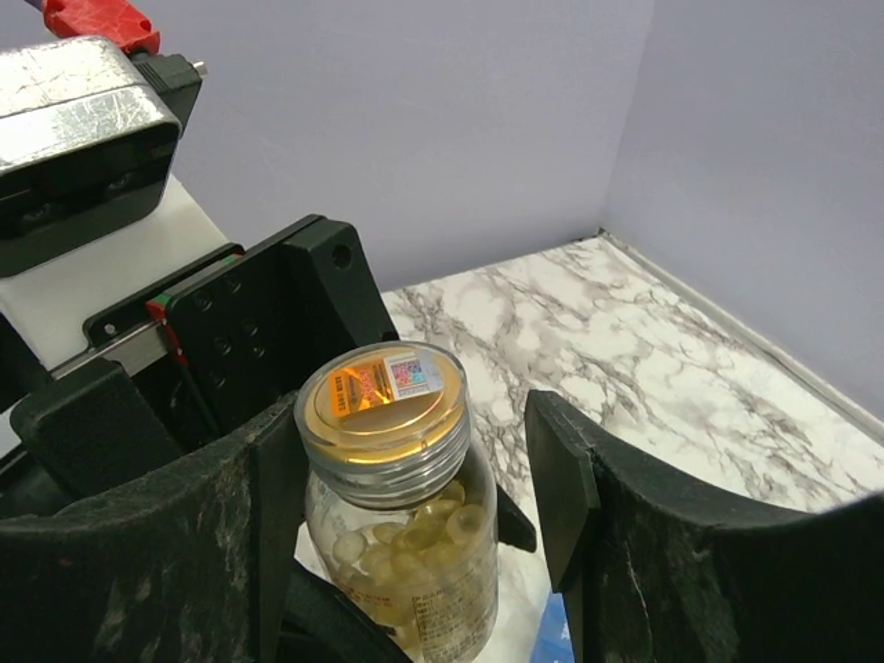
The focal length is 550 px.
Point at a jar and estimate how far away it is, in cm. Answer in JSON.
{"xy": [401, 484], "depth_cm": 11.3}
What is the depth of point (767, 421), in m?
0.604
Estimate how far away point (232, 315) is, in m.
0.154
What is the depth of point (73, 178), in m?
0.107
